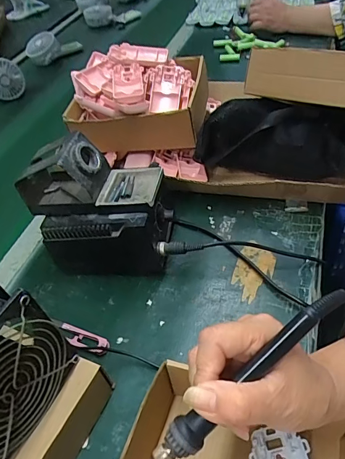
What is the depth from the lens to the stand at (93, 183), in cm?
46.1
